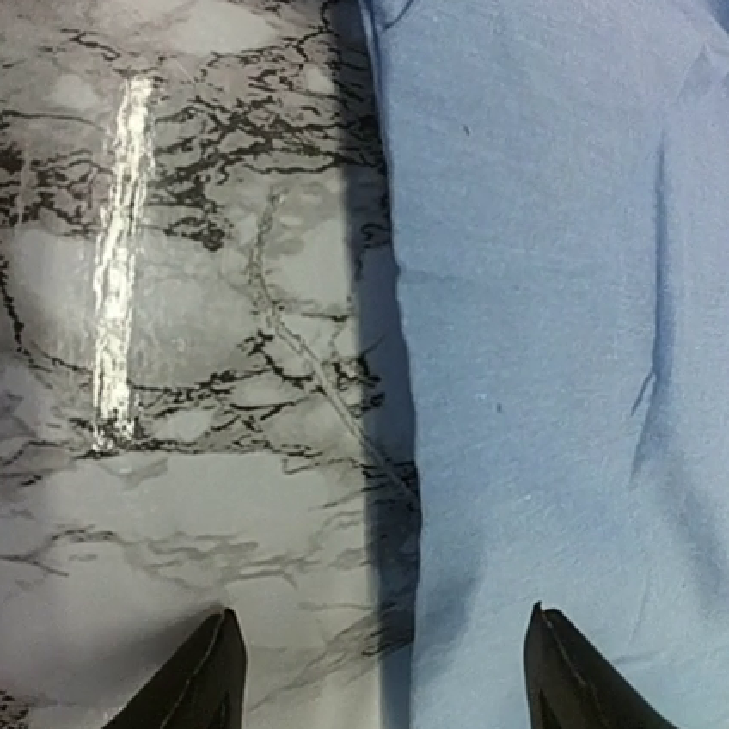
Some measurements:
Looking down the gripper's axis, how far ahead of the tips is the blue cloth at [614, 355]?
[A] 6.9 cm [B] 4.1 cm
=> [A] 6.9 cm
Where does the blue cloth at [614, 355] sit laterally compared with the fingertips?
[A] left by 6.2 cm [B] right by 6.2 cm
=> [B] right by 6.2 cm
